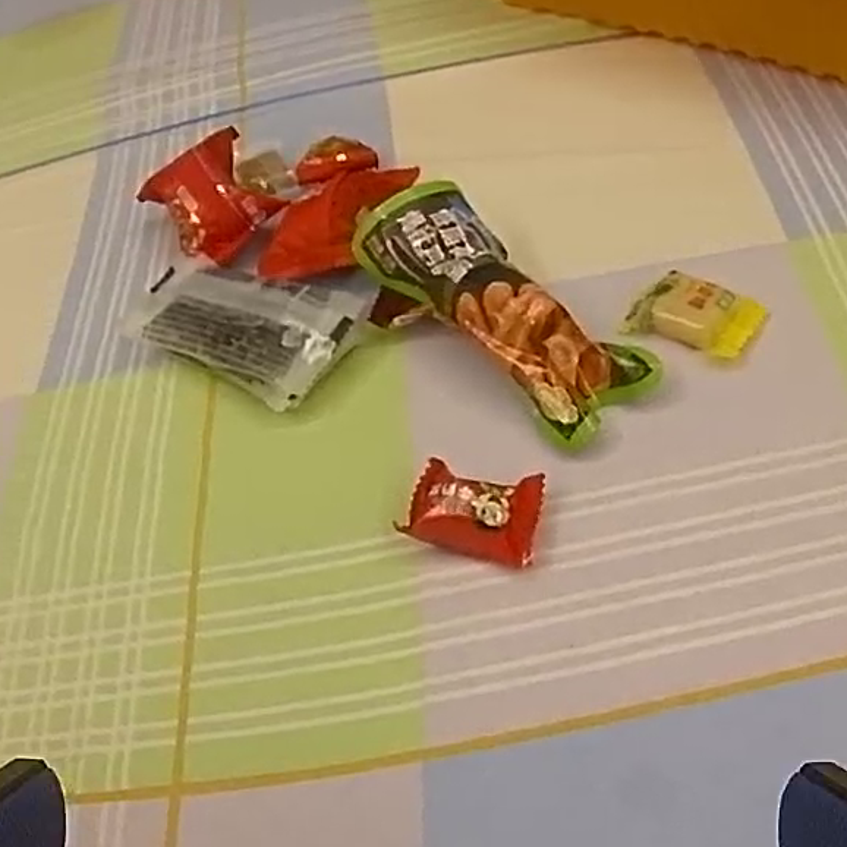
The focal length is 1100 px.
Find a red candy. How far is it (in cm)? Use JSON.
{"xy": [469, 516], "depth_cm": 31.9}
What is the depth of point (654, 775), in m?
0.28
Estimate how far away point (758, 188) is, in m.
0.41
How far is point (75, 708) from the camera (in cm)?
32.3
